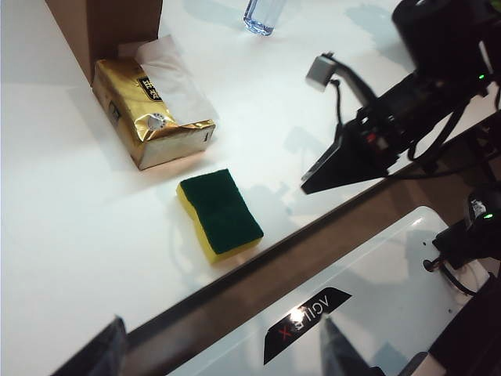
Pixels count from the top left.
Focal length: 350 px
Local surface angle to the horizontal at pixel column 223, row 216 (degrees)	6
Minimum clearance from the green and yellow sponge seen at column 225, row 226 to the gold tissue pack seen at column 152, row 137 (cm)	4.3
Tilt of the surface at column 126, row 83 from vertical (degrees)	76
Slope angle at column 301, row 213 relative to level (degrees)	0
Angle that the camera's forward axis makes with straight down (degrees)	37
